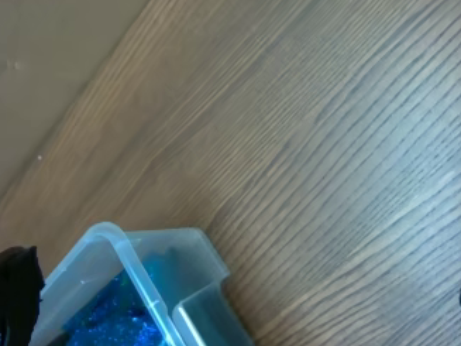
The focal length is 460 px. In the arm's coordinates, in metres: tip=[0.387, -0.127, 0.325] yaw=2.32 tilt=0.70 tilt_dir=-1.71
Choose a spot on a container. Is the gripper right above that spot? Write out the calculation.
Container: at (206, 336)
Spot straight below the gripper: (437, 182)
Offset right in the image ≈ -0.180 m
Offset up in the image ≈ -0.133 m
Image right, in the arm's axes = (cos(yaw), sin(yaw)) = (cos(2.32), sin(2.32)) = (-0.681, 0.732)
Image up, in the arm's axes = (-sin(yaw), cos(yaw)) = (-0.732, -0.681)
Move = offset right · image right + offset up · image up = -0.180 · (-0.681, 0.732) + (-0.133) · (-0.732, -0.681) = (0.220, -0.041) m
Target = tip + move = (0.387, -0.127) + (0.220, -0.041) = (0.607, -0.168) m
Distance to move = √(0.220² + (-0.041)²) = 0.224 m
Lined up (within 0.02 m)? 0.224 ≥ 0.02, so no
